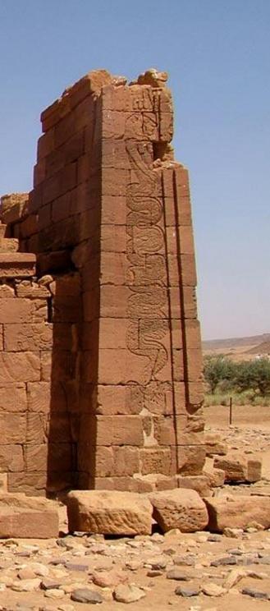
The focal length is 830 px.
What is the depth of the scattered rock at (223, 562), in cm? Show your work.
Endpoints: (210, 563), (236, 560)
True size ≈ 22.6 cm
Apparent size = √((236 − 210)² + (563 − 560)²) = 26 px
Depth = focal length × true size / apparent size = 830 × 22.6 / 26 = 721.5 cm
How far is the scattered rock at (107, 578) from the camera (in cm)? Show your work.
Endpoints: (92, 581), (127, 576)
True size ≈ 27.9 cm
Apparent size = √((127 − 92)² + (581 − 576)²) = 35 px
Depth = focal length × true size / apparent size = 830 × 27.9 / 35 = 661.6 cm
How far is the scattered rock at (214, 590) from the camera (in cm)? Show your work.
Endpoints: (201, 590), (226, 590)
True size ≈ 19.0 cm
Apparent size = 226 − 201 = 25 px
Depth = focal length × true size / apparent size = 830 × 19.0 / 25 = 630.8 cm
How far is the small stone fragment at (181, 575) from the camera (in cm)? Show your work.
Endpoints: (166, 572), (193, 576)
True size ≈ 21.8 cm
Apparent size = √((193 − 166)² + (576 − 572)²) = 27 px
Depth = focal length × true size / apparent size = 830 × 21.8 / 27 = 670.1 cm
